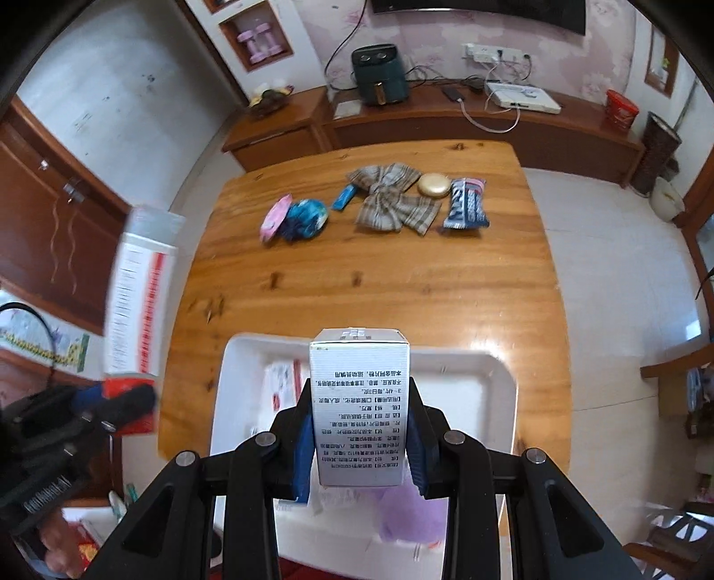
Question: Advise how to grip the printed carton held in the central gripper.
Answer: Gently, without crushing it.

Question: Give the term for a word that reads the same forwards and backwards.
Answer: A palindrome

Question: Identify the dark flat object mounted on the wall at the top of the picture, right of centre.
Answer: It is a television screen.

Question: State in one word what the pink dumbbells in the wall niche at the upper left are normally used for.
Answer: Exercise

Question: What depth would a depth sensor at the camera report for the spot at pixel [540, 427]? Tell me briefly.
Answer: The camera is 234 mm from the spot at pixel [540, 427].

